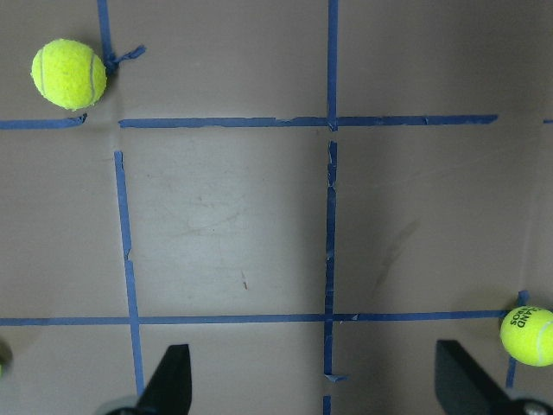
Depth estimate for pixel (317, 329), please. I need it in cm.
The estimated depth of pixel (317, 329) from the camera is 50cm.
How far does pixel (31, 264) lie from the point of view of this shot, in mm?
Pixel (31, 264) appears at a camera distance of 477mm.
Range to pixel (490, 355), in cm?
Pixel (490, 355) lies at roughly 51cm from the camera.
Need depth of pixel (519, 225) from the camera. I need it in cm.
Along the camera's viewing axis, pixel (519, 225) is 47cm out.
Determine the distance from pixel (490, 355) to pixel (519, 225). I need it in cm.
Pixel (490, 355) and pixel (519, 225) are 18cm apart.
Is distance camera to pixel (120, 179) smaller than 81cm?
yes
